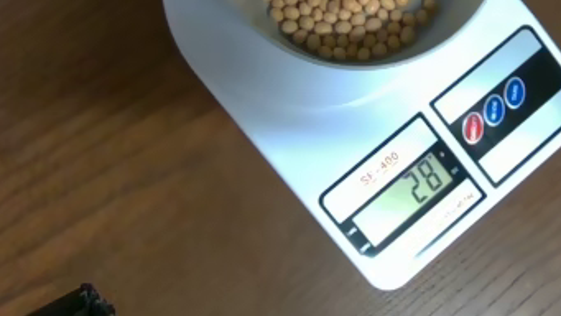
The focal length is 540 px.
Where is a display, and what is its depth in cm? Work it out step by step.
Location: (426, 178)
Endpoints: (363, 235), (441, 164)
Size in the image = √((441 - 363)² + (235 - 164)²) = 105 px
Physical size ≈ 5.2 cm
Distance from the camera = focal length × physical size / size in the image = 540 × 5.2 / 105 = 26.7 cm
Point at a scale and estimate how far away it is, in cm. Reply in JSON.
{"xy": [400, 145], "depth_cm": 26.5}
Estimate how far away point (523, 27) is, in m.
0.275
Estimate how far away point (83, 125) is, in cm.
27.5
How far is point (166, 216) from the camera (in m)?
0.273
